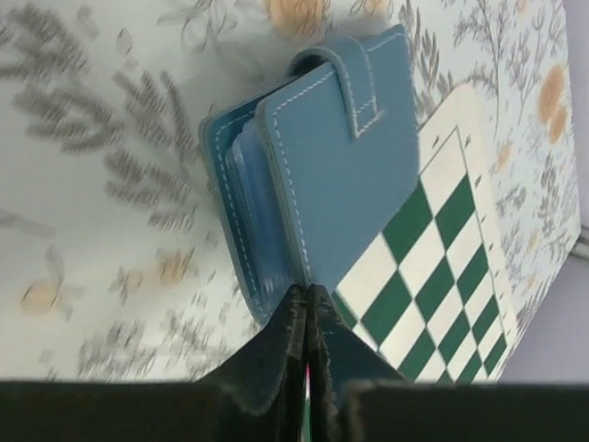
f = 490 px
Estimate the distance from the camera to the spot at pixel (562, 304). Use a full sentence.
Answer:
The spot at pixel (562, 304) sits 536 millimeters from the camera.
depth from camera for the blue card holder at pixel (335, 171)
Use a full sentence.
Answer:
The distance from the camera to the blue card holder at pixel (335, 171) is 155 millimeters.
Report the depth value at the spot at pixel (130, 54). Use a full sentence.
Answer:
The scene depth at the spot at pixel (130, 54) is 134 millimeters.
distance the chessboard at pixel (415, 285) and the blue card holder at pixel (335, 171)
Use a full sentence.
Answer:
As the crow flies, the chessboard at pixel (415, 285) to the blue card holder at pixel (335, 171) is 159 millimeters.
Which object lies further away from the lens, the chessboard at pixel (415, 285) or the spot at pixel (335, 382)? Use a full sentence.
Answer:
In this photo, of the chessboard at pixel (415, 285) and the spot at pixel (335, 382), the more distant one is the chessboard at pixel (415, 285).
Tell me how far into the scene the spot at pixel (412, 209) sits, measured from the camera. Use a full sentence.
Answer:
The distance from the camera to the spot at pixel (412, 209) is 262 millimeters.
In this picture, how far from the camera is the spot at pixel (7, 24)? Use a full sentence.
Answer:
The scene depth at the spot at pixel (7, 24) is 113 millimeters.
